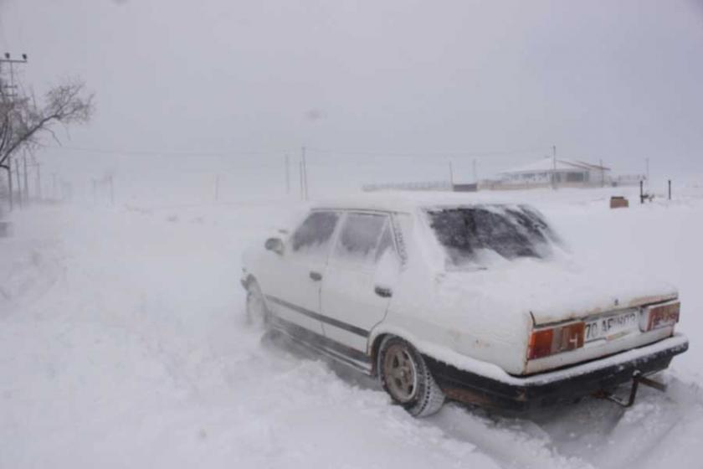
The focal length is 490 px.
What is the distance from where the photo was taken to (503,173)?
6556 centimetres

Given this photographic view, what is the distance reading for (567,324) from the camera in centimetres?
288

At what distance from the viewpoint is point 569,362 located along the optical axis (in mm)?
2926

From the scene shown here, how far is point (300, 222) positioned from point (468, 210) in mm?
1733

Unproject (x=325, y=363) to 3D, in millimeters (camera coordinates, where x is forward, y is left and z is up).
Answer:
(4527, 243, -1182)

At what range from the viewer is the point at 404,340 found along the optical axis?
137 inches

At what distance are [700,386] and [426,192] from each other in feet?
8.30

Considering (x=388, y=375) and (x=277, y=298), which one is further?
(x=277, y=298)

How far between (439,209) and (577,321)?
1.27m

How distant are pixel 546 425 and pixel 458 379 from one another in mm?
837

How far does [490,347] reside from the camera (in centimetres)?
289

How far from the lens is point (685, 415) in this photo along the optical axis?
11.2 feet

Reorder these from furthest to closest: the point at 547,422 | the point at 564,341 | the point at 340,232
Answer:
the point at 340,232, the point at 547,422, the point at 564,341

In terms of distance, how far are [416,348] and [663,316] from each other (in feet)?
5.71

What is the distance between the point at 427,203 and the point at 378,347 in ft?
3.81

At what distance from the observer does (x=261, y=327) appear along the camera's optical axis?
558 centimetres

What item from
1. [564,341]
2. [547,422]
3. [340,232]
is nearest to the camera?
[564,341]

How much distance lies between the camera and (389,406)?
3.59 metres

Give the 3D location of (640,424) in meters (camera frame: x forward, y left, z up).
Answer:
(3.34, -1.96, -1.29)

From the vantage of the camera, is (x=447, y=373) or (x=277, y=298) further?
(x=277, y=298)

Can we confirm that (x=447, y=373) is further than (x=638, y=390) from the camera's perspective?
No

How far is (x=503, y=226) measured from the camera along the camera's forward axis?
3.85 m

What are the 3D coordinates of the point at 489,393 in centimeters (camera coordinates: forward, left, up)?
(290, -81, -94)
